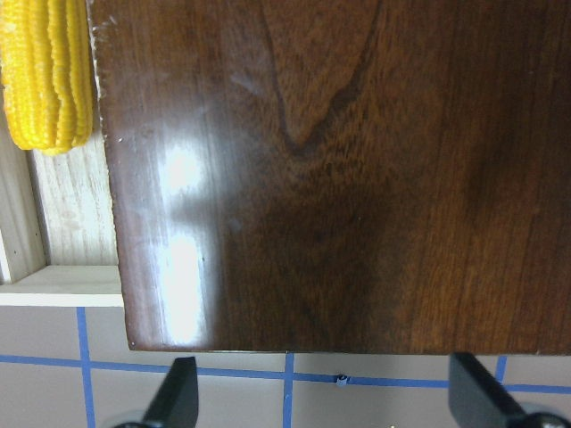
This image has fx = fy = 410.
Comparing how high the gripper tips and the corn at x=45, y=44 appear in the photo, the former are lower.
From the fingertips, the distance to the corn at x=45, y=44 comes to 0.290 m.
